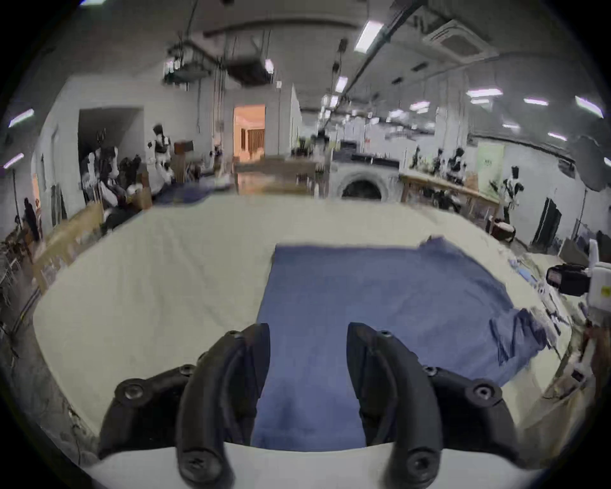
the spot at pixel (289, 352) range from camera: 231 millimetres
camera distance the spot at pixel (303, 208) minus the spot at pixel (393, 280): 422 millimetres
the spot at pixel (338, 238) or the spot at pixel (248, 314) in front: the spot at pixel (248, 314)
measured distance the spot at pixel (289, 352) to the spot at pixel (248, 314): 98 millimetres
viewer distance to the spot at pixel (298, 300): 322 millimetres
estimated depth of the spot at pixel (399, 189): 1421 millimetres
